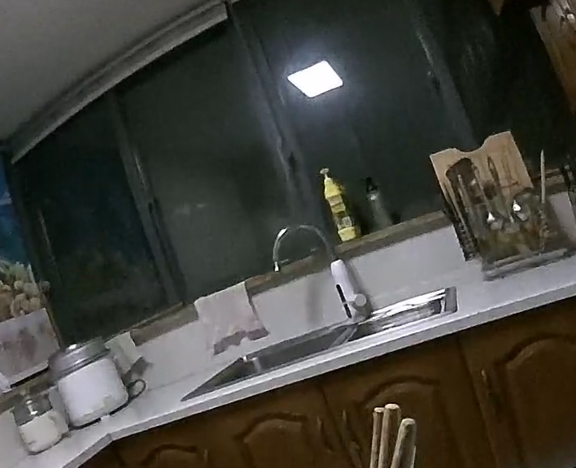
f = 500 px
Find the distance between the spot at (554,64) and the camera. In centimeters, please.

The spot at (554,64) sits about 156.8 centimeters away.

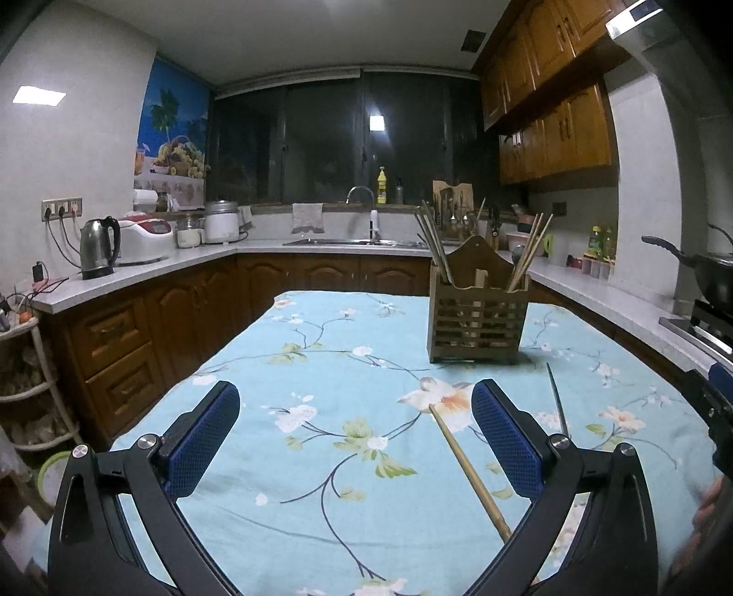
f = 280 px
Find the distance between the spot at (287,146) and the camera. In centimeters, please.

The spot at (287,146) sits about 202.0 centimeters away.

